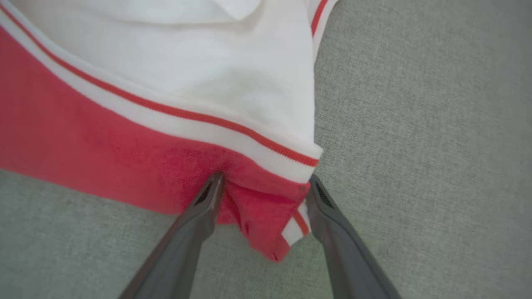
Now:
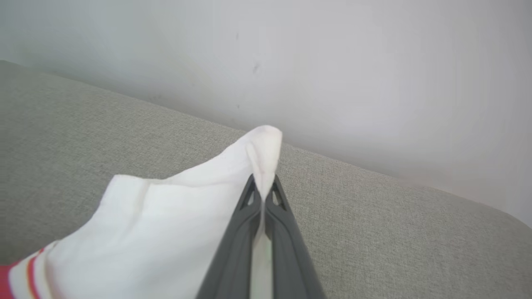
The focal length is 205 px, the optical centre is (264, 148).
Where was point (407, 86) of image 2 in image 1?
out of view
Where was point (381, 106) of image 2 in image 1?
out of view
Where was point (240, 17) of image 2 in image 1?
out of view
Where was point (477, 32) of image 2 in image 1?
out of view
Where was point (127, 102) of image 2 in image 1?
out of view
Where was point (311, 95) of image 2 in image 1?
out of view
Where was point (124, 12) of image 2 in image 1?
out of view
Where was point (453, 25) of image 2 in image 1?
out of view
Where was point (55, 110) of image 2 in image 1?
out of view
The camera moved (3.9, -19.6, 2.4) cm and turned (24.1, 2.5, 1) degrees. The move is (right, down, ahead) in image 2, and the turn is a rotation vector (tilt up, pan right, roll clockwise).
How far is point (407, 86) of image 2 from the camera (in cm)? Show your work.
Match in image 1: out of view, so can't triangulate
Depth by eye: about 27.5 cm
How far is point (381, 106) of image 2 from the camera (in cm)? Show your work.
Match in image 1: out of view, so can't triangulate
Depth by eye: about 31.1 cm
